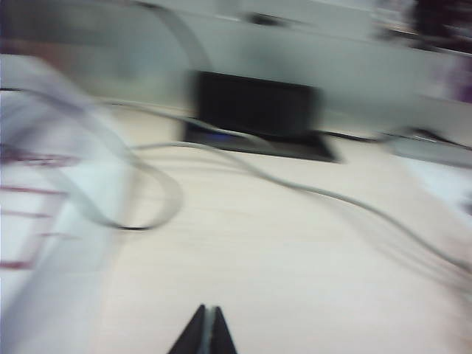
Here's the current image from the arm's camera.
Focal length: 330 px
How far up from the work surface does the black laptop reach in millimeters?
71 mm
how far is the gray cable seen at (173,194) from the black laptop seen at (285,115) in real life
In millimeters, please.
293 mm
